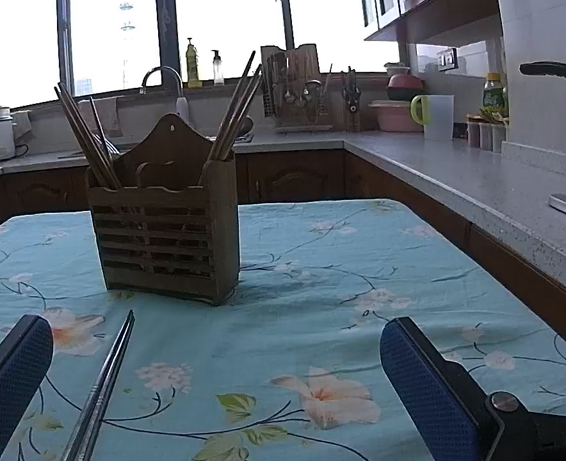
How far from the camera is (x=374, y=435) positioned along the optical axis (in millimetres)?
208

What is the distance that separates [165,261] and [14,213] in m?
1.463

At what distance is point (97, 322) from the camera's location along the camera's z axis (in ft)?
1.097

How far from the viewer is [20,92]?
1.920m

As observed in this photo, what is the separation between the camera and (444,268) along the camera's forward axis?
1.402 ft

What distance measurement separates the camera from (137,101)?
6.050 ft

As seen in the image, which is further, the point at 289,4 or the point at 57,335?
the point at 289,4

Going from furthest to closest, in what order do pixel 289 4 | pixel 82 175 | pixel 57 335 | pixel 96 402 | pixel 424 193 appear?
pixel 289 4 → pixel 82 175 → pixel 424 193 → pixel 57 335 → pixel 96 402

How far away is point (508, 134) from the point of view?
84.6cm

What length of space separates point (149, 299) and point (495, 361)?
327 millimetres

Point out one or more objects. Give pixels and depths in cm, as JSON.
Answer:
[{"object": "wooden holder", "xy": [168, 232], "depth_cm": 36.8}]

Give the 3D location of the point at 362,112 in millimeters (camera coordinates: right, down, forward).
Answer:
(381, -534, 1749)

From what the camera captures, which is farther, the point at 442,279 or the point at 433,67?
the point at 433,67

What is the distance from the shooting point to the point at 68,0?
1.801 metres

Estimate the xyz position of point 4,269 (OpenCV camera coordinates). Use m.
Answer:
(-0.374, 0.061, 0.439)

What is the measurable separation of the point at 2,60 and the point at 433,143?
8.070 ft

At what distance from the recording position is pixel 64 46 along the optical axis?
186.8 cm

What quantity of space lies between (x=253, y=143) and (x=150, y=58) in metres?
0.991
